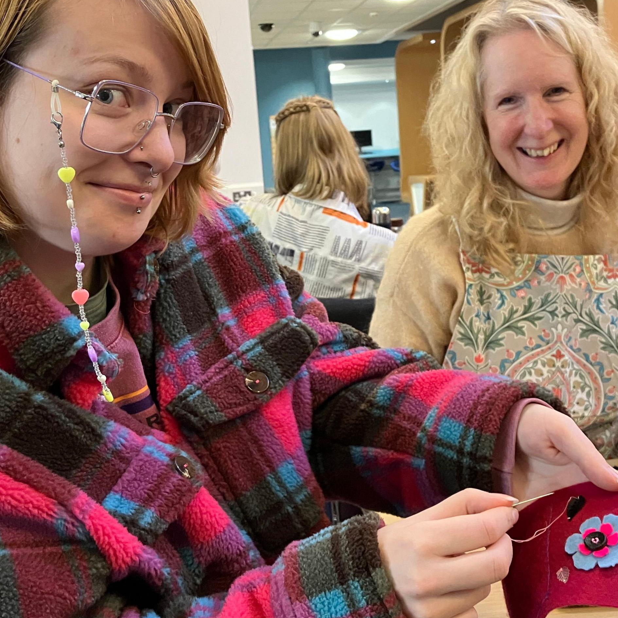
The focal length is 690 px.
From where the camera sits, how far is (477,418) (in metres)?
0.84

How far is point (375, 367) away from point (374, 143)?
34.9ft

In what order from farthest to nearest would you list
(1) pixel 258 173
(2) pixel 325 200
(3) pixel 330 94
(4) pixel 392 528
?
(3) pixel 330 94 → (1) pixel 258 173 → (2) pixel 325 200 → (4) pixel 392 528

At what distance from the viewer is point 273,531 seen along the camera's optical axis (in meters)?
0.84

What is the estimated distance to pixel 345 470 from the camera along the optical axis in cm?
96

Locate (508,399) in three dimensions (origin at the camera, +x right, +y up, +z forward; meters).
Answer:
(0.24, -0.11, 0.84)

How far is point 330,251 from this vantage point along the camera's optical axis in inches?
100

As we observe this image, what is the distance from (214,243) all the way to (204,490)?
34 cm

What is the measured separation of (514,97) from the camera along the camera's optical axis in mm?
1444

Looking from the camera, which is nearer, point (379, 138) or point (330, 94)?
point (330, 94)

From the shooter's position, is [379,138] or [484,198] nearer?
[484,198]

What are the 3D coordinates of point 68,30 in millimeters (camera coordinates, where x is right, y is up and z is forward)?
(-233, 270, 658)

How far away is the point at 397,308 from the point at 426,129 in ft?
1.53

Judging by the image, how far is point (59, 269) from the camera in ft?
2.52

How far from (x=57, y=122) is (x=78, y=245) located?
12cm

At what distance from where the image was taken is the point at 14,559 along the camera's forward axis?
1.87 feet

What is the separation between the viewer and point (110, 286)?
0.86 m

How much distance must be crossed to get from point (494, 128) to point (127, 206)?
99cm

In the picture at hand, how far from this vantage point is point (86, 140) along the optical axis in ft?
2.17

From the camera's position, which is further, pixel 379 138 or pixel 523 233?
pixel 379 138

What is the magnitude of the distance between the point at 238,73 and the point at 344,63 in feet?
20.3

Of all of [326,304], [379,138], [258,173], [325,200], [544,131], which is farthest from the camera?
[379,138]

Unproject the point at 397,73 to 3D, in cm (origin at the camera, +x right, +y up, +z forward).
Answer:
(89, 235, 684)
